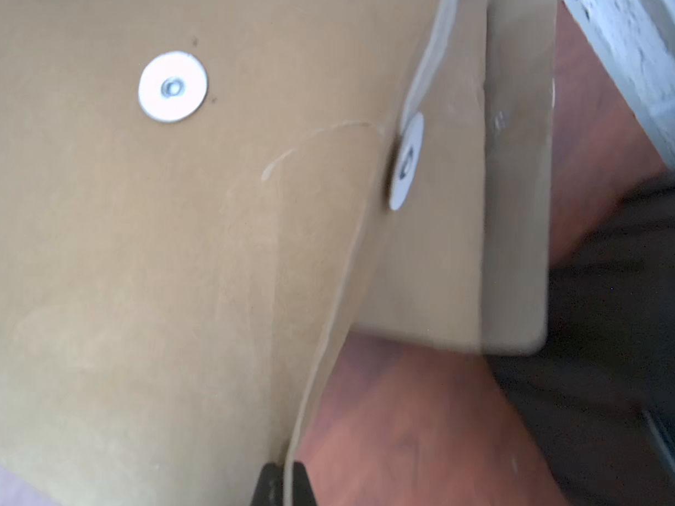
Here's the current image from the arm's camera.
what depth is the white button at x=172, y=87 at
Give it in cm.

About 17.6 cm from the camera.

the white button at x=172, y=87 how wide
Give it in cm.

It measures about 3.1 cm.

